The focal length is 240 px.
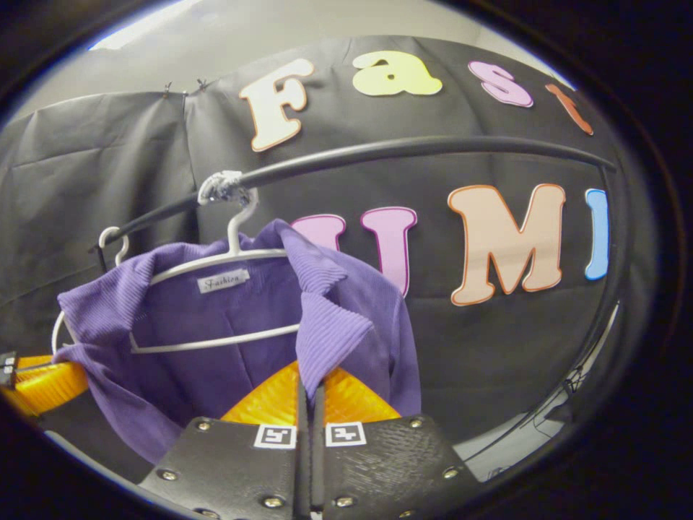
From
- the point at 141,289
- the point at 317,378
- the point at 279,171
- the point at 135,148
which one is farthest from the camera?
the point at 135,148

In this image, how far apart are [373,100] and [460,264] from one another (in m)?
0.497

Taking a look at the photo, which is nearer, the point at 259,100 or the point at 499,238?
the point at 499,238

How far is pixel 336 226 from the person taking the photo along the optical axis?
0.537m

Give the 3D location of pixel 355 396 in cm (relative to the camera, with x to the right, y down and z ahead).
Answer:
(0.7, 7.2, 9.1)

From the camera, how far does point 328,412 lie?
7.7 centimetres

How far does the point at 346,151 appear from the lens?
17.5cm

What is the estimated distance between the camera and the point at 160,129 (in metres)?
0.468

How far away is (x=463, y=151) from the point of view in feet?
0.534

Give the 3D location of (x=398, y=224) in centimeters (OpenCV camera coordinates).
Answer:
(11.7, -8.6, 49.7)

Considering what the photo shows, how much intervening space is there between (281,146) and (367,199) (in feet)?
0.944

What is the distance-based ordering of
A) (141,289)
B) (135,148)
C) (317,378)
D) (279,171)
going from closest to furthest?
1. (317,378)
2. (141,289)
3. (279,171)
4. (135,148)

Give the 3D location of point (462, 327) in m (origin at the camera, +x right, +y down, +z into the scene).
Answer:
(0.296, 0.184, 0.506)

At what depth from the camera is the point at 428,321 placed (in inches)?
20.74

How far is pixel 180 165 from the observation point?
54.0cm

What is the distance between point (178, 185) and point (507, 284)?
37.32 inches

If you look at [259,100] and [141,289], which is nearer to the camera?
[141,289]

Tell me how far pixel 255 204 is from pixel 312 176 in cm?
35.8

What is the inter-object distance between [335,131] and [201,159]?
1.425ft

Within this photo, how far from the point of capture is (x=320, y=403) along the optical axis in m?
0.084

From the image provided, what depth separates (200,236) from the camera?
0.603 metres

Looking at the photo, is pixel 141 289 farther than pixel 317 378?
Yes

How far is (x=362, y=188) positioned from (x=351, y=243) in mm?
144
